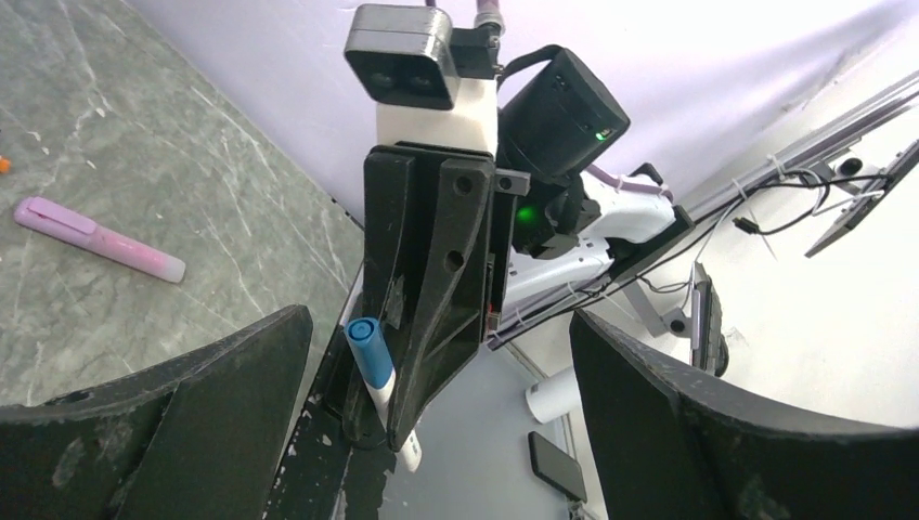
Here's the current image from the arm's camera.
**Question:** How far is the pink pen at pixel 42,216 beyond where the jaws currently end, along the gripper axis, in inches? Return JSON.
**Answer:** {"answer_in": 6.2}

**Question:** What's the range from the camera to the blue pen cap at pixel 362,330, in inches? Return JSON.
**Answer:** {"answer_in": 6.4}

**Question:** So is the blue pen cap at pixel 362,330 left of the fingers, or right of them? Return JSON.
**Answer:** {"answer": "left"}

**Question:** What's the horizontal offset of the pink pen at pixel 42,216 from the tool tip in this view, in inches? Return JSON. Use signs: + is right.
**Answer:** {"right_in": -11.8}

